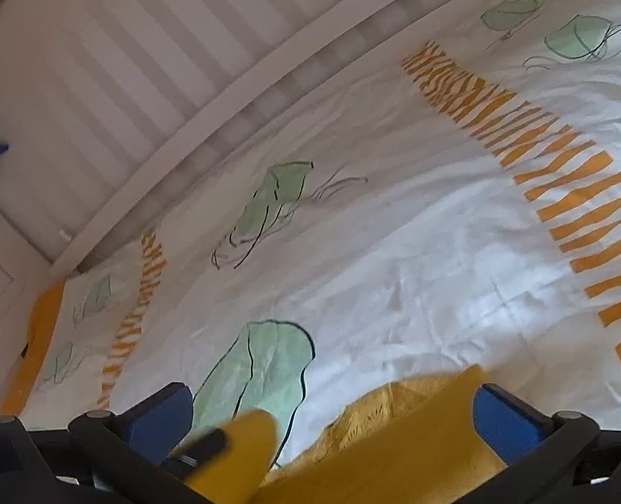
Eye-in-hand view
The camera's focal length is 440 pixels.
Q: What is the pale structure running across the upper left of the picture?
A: A white slatted rail
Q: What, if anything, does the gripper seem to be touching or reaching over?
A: It is at a piece of mustard-yellow fabric, though it's not clear whether it has a firm hold on it.
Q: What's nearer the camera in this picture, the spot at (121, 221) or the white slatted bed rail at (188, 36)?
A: white slatted bed rail at (188, 36)
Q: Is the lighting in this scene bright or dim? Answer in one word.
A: Dim
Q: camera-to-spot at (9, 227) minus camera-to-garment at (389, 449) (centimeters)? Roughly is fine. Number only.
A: 97
